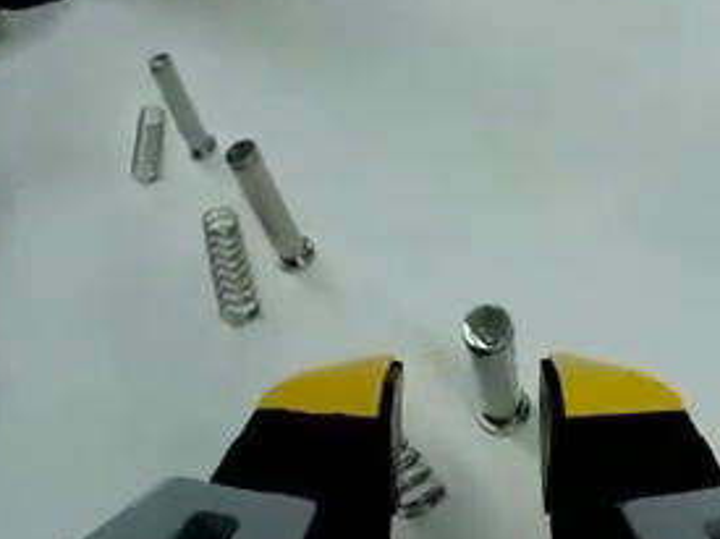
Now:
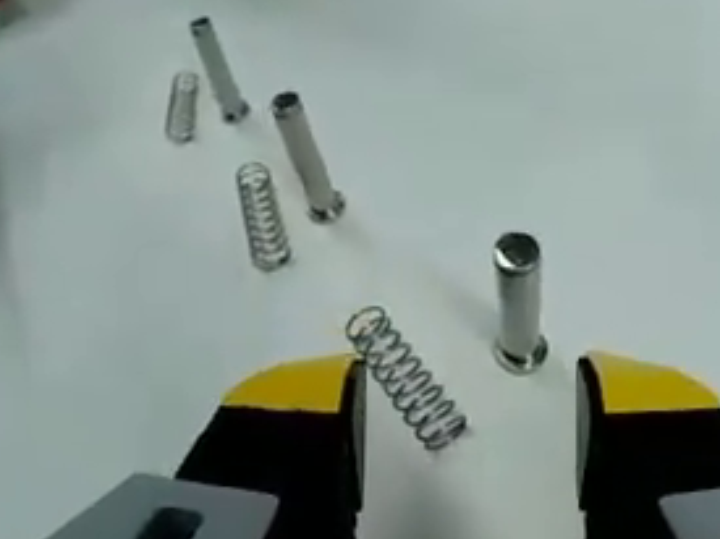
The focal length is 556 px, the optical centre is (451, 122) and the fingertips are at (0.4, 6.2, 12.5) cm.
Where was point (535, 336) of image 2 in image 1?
[515, 396]
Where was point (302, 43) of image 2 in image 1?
[273, 69]
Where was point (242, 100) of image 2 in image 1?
[208, 136]
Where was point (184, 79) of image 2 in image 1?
[150, 113]
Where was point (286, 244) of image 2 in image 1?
[255, 295]
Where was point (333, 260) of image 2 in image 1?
[304, 312]
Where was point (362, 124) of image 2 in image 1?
[332, 159]
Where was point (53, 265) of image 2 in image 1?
[24, 315]
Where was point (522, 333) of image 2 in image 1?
[501, 397]
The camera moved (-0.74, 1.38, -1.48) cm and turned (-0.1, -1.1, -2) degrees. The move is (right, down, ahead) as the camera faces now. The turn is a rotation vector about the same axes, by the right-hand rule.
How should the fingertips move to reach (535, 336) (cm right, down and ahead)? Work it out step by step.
Match in image 1: (515, 396)
Lens distortion: too large to triangulate
Depth ≈ 15.5 cm
Right of the camera ≈ 2.5 cm
Down from the camera ≈ 6.3 cm
From the fingertips = (right, down, depth) − fingertips = (2.5, 6.3, 15.5) − (0.4, 6.2, 12.5) = (2.1, 0.1, 3.0) cm
Between the fingers? no
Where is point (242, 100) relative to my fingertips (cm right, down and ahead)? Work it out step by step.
Match in image 1: (208, 136)
Lens distortion: noticeable, but triangulation still works here
With the camera's turn undone = (208, 136) rotated by (0.1, 1.1, 2) degrees = (220, 127)
Parallax in y = 127 − 100 = 27 px
Pixels from centre = 127 − 122 = 5 px
Depth = (focal length × move down − pixels from centre × move ahead) ÷ parallax = (556 × 1.38 − 5 × (-1.48)) ÷ 27 = (767.28 − (-7.4)) ÷ 27 = 774.68 ÷ 27 = 28.7 cm
Right of the camera ≈ -11.4 cm
Down from the camera ≈ -1.2 cm
From the fingertips = (right, down, depth) − fingertips = (-11.4, -1.2, 28.7) − (0.4, 6.2, 12.5) = (-11.8, -7.4, 16.2) cm
Between the fingers? no
